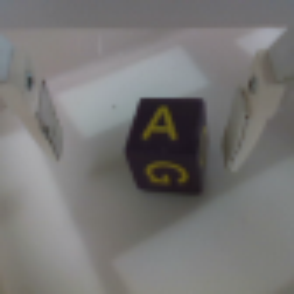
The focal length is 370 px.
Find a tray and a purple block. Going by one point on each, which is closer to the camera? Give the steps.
Tray: at (71, 229), depth: about 16.2 cm
Purple block: at (173, 148), depth: about 14.0 cm
Depths: 14.0 < 16.2
Closer to the camera: purple block
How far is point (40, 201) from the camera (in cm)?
17.4
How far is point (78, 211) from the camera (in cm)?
16.8
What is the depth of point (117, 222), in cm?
16.1
